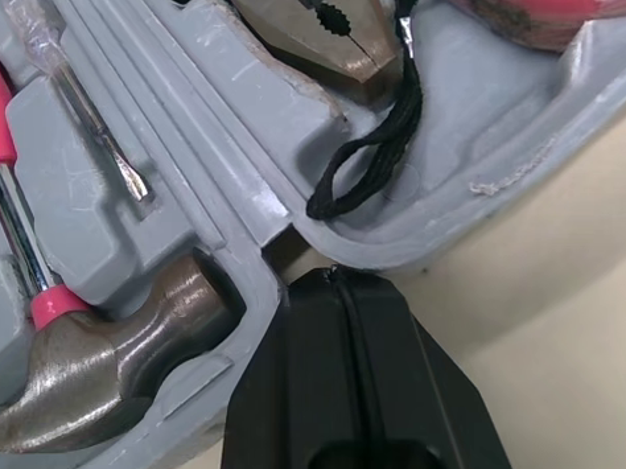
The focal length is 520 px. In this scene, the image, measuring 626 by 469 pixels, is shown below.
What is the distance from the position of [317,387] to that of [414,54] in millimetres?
66

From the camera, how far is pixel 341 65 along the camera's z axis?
0.316 feet

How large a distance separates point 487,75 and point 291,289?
0.055 meters

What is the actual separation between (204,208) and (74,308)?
0.119 feet

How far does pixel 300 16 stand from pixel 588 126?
0.054 metres

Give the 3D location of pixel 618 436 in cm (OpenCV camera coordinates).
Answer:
(5.3, 3.5, 9.2)

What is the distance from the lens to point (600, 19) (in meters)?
0.081

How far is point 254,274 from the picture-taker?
93 mm

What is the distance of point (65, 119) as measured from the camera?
0.121m

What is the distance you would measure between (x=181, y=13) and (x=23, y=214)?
0.198 feet

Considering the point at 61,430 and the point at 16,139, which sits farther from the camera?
the point at 16,139

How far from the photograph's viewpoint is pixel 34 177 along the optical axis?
0.120 m

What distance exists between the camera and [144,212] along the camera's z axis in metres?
0.111

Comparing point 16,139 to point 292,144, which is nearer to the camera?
point 292,144

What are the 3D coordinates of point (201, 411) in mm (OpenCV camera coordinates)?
(-20, 31, 90)

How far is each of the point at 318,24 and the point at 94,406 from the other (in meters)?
0.083

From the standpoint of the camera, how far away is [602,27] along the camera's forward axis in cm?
8.0

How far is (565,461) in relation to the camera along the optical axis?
93mm

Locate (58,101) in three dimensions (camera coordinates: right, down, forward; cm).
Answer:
(-6.4, -3.3, 12.5)

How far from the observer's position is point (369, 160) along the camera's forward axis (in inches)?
3.83
